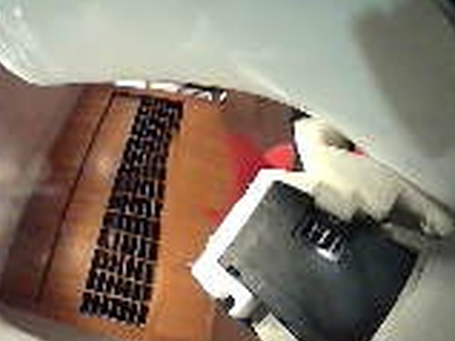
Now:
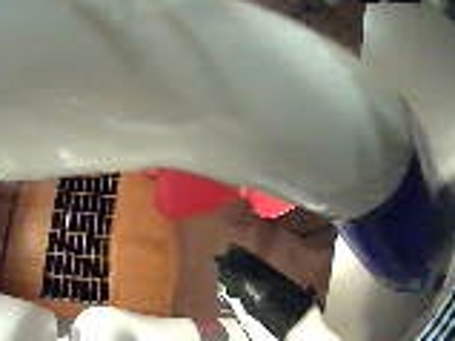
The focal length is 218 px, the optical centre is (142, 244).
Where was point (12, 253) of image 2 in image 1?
[56, 268]
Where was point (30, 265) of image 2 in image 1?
[72, 279]
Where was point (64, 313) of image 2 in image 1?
[100, 332]
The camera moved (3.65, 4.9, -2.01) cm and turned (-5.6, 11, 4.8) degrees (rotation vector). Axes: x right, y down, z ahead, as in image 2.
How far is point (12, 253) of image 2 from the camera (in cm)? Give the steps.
Same point in image 1: (56, 268)
Lens distortion: too large to triangulate
Estimated depth ≈ 247.7 cm
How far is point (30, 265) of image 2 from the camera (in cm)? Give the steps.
Same point in image 1: (72, 279)
Lens distortion: too large to triangulate
Estimated depth ≈ 250.6 cm
